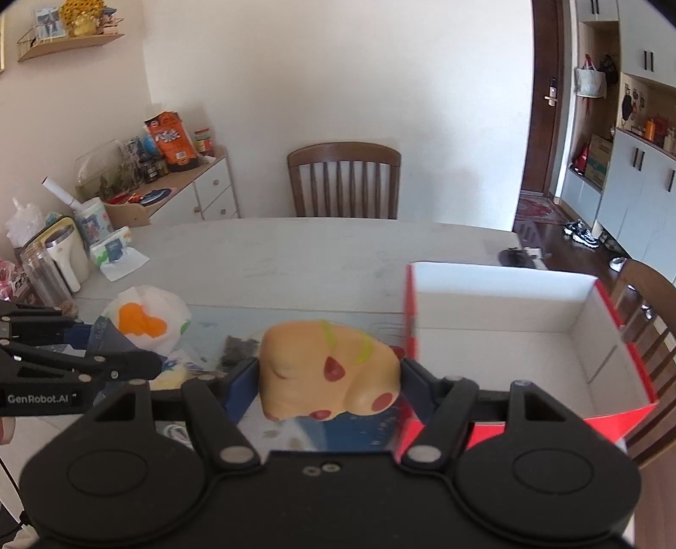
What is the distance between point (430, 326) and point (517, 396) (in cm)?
32.8

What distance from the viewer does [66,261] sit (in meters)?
0.48

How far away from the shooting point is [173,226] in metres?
0.71

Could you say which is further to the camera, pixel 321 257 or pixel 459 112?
pixel 459 112

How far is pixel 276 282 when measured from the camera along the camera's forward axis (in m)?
0.51

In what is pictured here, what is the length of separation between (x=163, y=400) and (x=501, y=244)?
2.058 feet

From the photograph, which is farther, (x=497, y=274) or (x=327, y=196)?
(x=327, y=196)

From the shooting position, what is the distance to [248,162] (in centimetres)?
119.2

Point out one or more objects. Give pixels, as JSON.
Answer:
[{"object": "squishy tan toy", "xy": [326, 368]}, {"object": "red box", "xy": [615, 368]}]

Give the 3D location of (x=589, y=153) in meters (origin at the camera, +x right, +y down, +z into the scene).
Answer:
(1.868, -0.937, 1.695)

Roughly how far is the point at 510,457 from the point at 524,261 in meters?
0.54

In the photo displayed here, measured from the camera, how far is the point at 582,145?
181.8cm

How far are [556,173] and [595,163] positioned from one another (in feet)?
1.74

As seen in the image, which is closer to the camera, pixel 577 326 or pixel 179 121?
pixel 577 326

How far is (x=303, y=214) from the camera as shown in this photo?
4.157 feet

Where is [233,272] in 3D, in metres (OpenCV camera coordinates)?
(-0.183, -0.005, 0.539)

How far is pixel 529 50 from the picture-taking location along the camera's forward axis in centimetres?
76.2

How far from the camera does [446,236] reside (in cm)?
59.6
